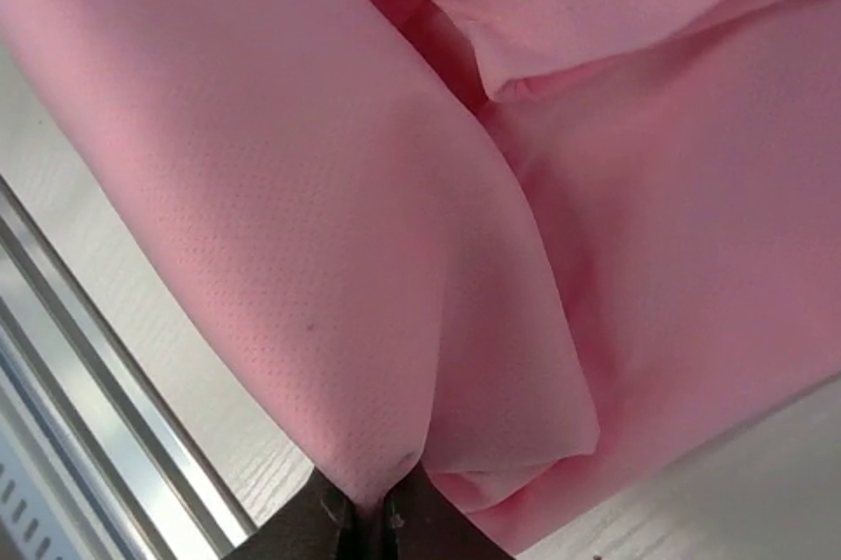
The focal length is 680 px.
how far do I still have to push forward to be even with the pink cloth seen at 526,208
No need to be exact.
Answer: 2 inches
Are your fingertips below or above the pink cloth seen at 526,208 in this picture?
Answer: below
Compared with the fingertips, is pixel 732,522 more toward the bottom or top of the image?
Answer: bottom
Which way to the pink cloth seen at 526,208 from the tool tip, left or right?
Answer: right
